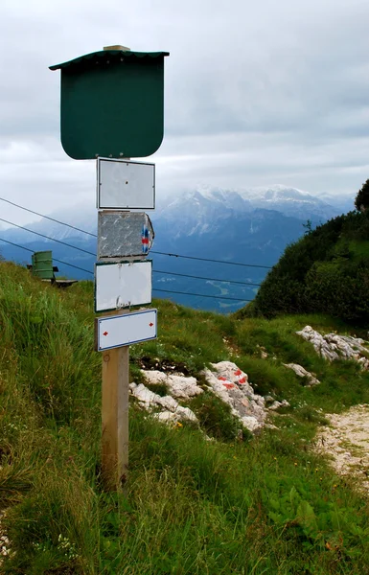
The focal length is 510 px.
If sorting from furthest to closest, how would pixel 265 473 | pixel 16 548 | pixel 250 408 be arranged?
pixel 250 408 > pixel 265 473 > pixel 16 548

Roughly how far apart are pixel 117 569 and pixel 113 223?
190cm

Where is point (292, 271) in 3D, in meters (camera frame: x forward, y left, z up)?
(20.44, -4.34, 0.63)

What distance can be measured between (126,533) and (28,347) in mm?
2480

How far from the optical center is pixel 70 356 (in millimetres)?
4648

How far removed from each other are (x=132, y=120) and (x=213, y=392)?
5013 mm

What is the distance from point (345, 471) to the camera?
20.0 ft

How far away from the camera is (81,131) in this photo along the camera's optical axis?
10.8 ft

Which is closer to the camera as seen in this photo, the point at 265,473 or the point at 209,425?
the point at 265,473

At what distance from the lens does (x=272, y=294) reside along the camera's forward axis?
20.0 m

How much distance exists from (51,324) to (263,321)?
10.8 metres

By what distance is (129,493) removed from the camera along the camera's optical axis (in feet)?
10.4

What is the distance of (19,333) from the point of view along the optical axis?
491cm

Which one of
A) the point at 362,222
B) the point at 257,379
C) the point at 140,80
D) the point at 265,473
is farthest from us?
the point at 362,222

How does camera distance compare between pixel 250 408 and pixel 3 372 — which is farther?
pixel 250 408

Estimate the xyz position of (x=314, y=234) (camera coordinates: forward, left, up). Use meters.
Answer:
(22.00, -5.62, 2.30)

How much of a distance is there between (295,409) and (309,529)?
6.29 meters

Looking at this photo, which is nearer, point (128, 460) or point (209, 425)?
point (128, 460)

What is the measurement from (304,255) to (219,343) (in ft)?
35.3

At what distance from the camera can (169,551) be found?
2637mm

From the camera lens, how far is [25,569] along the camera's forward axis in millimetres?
2439

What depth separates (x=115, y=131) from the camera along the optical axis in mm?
3238

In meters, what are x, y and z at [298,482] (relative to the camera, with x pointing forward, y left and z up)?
(3.77, -0.84, -1.44)
